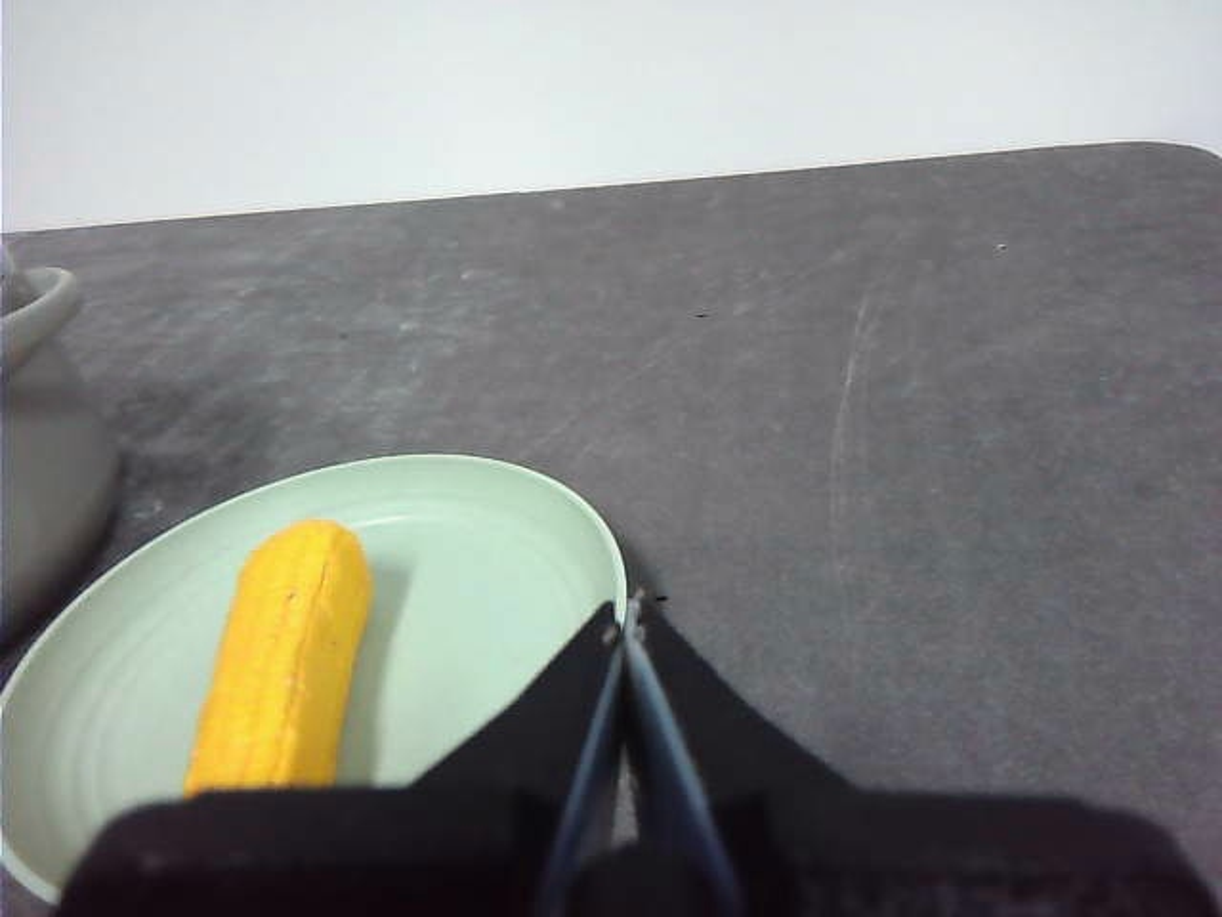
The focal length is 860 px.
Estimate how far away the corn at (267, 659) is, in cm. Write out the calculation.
True size ≈ 4.0 cm
Opposite edges: (220, 650), (351, 677)
Size in the image = √((351 − 220)² + (677 − 650)²) = 134 px
Depth = focal length × true size ÷ size in the image = 860 × 4.0 ÷ 134 = 25.7 cm
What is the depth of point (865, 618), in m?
0.296
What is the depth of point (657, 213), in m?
0.697
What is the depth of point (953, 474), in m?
0.358
